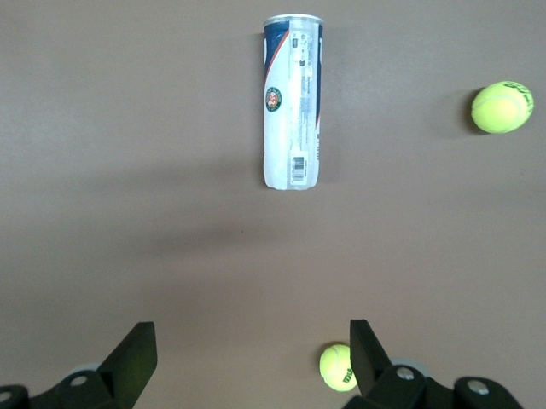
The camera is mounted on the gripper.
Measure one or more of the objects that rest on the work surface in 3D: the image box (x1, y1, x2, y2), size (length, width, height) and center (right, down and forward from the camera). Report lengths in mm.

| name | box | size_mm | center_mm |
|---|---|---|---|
| yellow tennis ball | [472, 81, 534, 133] | [61, 59, 58] | [295, -129, 434] |

